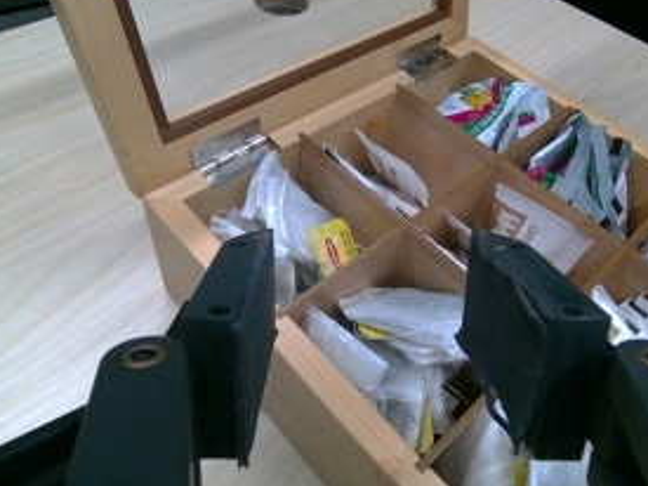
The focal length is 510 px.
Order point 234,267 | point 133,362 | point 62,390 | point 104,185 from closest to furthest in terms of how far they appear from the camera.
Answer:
point 133,362 < point 234,267 < point 62,390 < point 104,185

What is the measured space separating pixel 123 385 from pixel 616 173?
27.1 centimetres

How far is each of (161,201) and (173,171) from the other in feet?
0.054

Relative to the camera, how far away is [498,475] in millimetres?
170

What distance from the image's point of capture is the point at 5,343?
0.814ft

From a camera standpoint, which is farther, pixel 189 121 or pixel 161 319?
pixel 161 319

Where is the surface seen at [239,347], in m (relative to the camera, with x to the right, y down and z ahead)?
(-0.012, 0.015, 0.075)

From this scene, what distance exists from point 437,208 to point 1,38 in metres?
0.371

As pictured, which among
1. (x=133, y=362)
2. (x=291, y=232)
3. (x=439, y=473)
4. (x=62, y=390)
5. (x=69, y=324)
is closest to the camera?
(x=133, y=362)

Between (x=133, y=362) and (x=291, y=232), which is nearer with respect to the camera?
(x=133, y=362)

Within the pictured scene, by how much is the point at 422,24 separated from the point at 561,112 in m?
0.092

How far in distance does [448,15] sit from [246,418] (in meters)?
0.289

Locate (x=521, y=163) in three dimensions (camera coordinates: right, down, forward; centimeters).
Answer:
(10.4, -4.1, 26.7)

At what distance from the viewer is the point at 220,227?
214mm

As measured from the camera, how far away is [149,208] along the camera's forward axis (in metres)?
0.216

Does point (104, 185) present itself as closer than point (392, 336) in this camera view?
No

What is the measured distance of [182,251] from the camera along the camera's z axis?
210 mm

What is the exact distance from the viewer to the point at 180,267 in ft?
0.743

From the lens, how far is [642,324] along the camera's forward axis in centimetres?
22.4

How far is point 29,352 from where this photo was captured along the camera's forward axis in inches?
9.71

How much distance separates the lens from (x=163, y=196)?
0.216m

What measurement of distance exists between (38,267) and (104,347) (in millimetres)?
64

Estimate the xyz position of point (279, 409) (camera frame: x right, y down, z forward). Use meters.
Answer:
(-0.019, 0.070, 0.216)
